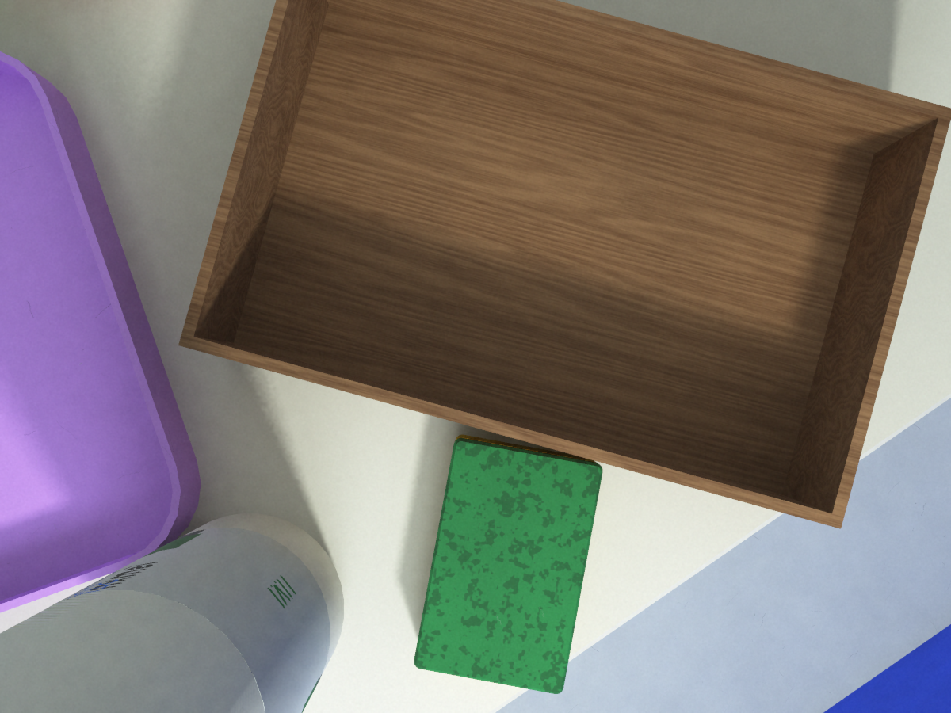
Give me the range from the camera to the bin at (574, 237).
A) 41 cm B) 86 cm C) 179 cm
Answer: A) 41 cm
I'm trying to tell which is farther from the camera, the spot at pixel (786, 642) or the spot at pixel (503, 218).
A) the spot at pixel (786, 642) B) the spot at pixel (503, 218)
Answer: A) the spot at pixel (786, 642)
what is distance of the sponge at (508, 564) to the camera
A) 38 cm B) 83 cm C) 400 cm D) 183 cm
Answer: A) 38 cm
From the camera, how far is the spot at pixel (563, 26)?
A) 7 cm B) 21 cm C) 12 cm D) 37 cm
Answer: D) 37 cm
